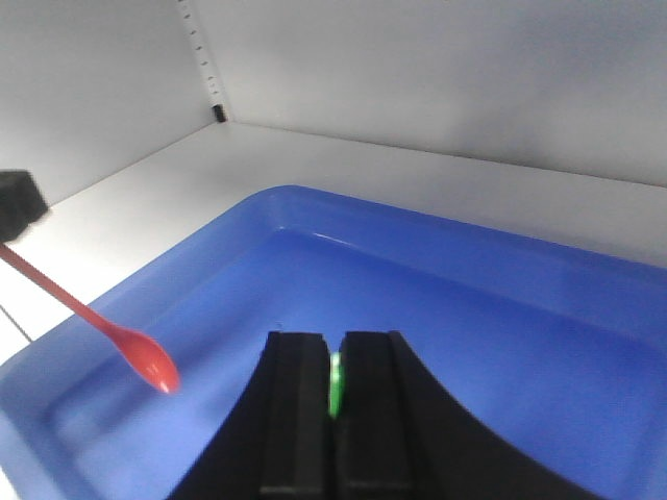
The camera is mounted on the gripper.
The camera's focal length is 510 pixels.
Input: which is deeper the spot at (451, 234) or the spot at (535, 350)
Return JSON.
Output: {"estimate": "spot at (451, 234)"}
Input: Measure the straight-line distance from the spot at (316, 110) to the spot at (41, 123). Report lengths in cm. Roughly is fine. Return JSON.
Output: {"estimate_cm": 29}
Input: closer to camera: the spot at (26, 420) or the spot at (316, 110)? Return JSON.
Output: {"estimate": "spot at (26, 420)"}
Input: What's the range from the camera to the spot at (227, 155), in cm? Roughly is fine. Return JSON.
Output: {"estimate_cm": 59}
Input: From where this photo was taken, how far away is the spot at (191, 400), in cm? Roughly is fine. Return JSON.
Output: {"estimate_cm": 28}
